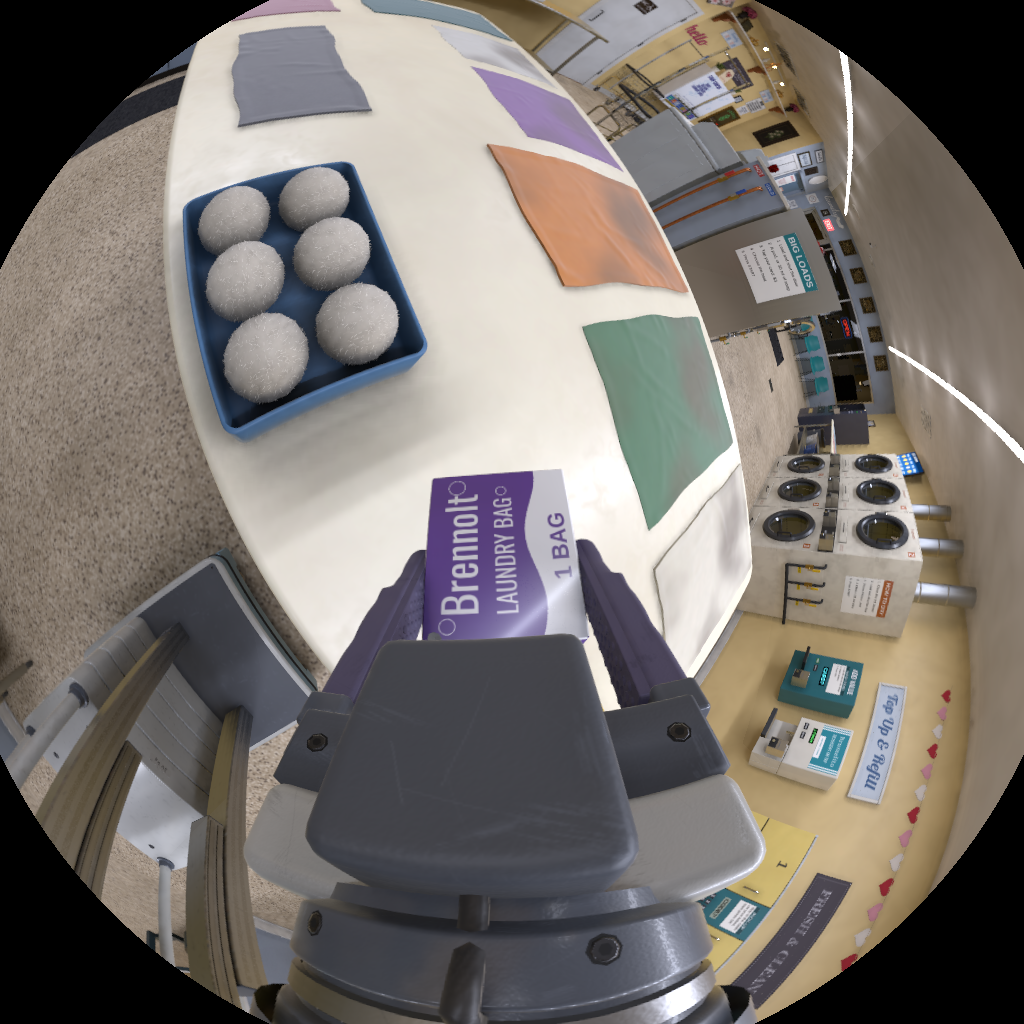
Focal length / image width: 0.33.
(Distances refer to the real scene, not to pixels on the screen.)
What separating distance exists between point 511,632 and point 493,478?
0.076 m

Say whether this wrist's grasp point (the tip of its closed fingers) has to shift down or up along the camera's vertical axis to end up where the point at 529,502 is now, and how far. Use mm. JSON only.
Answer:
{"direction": "up", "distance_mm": 28}

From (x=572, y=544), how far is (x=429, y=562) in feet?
0.206

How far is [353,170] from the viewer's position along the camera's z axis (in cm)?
17.7

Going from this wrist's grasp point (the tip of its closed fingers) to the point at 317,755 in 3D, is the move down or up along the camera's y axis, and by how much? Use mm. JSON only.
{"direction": "down", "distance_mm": 21}

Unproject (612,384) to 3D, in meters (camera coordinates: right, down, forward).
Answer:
(0.134, -0.170, 0.421)

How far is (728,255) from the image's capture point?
62.68 inches

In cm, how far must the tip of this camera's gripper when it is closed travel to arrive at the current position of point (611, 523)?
29.2

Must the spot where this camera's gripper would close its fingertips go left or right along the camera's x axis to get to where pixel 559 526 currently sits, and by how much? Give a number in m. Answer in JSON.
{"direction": "right", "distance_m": 0.026}

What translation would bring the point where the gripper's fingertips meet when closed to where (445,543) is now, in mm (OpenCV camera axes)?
(-25, -10, -17)

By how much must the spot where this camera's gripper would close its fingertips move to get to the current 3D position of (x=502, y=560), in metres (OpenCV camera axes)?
(0.001, -0.003, -0.023)

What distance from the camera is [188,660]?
1.903 ft

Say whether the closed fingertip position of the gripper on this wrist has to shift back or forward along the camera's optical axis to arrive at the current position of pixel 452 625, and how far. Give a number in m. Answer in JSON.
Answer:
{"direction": "back", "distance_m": 0.038}

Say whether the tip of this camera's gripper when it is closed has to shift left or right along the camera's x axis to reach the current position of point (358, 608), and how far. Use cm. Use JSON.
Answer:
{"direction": "left", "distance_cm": 12.5}

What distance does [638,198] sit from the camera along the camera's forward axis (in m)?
0.489

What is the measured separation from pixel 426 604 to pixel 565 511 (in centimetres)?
7.4

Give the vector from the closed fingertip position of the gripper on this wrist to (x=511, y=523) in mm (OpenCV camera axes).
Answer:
(4, -19, -13)

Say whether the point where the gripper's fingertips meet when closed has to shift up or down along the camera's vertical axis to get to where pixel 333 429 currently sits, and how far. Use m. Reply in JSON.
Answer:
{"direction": "up", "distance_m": 0.090}

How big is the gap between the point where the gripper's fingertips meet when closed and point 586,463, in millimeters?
262

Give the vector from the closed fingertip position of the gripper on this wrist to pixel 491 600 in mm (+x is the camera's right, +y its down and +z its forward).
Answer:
(-4, 12, -32)
